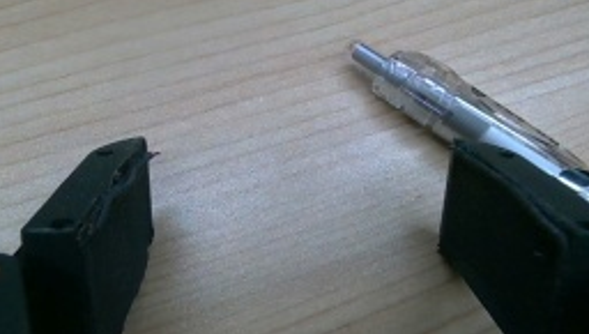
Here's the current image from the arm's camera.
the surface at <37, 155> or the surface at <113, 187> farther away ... the surface at <37, 155>
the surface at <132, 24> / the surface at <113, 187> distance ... 74mm
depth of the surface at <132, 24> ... 132mm
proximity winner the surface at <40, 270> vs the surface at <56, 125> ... the surface at <40, 270>
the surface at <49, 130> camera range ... 115mm
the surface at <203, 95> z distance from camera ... 123mm
